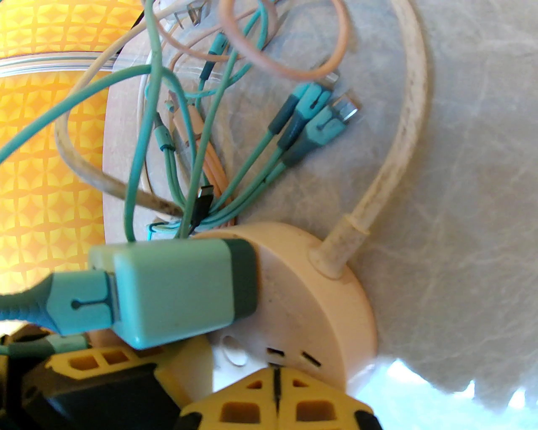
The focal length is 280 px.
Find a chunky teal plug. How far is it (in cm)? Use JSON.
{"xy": [331, 121], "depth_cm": 9.4}
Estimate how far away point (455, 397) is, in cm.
7.0
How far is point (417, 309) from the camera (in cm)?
8.4
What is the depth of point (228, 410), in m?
0.067
